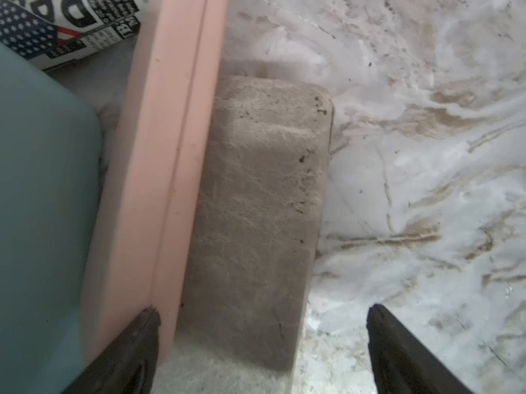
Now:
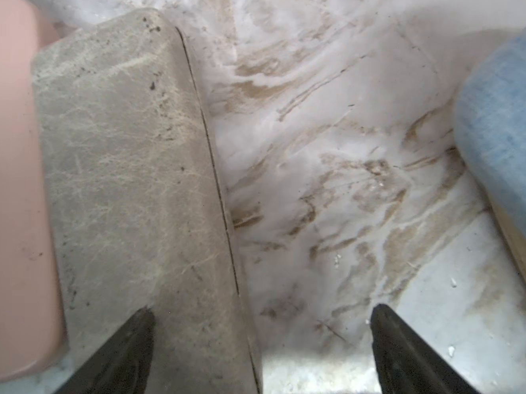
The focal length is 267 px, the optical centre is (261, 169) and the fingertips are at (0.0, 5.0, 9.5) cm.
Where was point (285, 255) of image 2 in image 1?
[458, 276]
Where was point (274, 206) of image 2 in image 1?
[453, 230]
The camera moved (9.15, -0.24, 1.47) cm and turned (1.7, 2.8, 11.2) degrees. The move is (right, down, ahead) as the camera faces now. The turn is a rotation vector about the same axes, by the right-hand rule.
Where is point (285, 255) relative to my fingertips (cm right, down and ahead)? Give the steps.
In image 1: (458, 276)
Lens distortion: small
With the camera's turn undone = (458, 276) rotated by (-1.7, -2.8, -11.2) degrees = (457, 243)
Shift in x = 457 - 285 = 172 px
Pixels from centre = 457 - 261 = 196 px
Depth = (focal length · move right - pixels from centre · move ahead) / shift = (267 · 9.15 - 196 · 1.47) / 172 = (2443.05 - 288.12) / 172 = 2154.93 / 172 = 12.5 cm
Right of the camera ≈ 1.1 cm
Down from the camera ≈ 3.7 cm
Offset = (right, down, depth) - fingertips = (1.1, 3.7, 12.5) - (0.0, 5.0, 9.5) = (1.1, -1.3, 3.0) cm
Between the fingers? no
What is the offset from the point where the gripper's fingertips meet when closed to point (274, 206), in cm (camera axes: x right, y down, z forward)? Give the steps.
In image 1: (453, 230)
Lens distortion: small
With the camera's turn undone = (453, 230) rotated by (-1.7, -2.8, -11.2) degrees = (443, 200)
Shift in x = 443 - 274 = 169 px
Pixels from centre = 443 - 261 = 182 px
Depth = (focal length · move right - pixels from centre · move ahead) / shift = (267 · 9.15 - 182 · 1.47) / 169 = (2443.05 - 267.54) / 169 = 2175.51 / 169 = 12.9 cm
Right of the camera = (x - centre x) · depth / focal length = (274 - 261) · 12.9 / 267 = 0.6 cm
Down from the camera = (y - centre y) · depth / focal length = (206 - 169) · 12.9 / 267 = 1.8 cm
Offset = (right, down, depth) - fingertips = (0.6, 1.8, 12.9) - (0.0, 5.0, 9.5) = (0.6, -3.2, 3.4) cm
Between the fingers? no
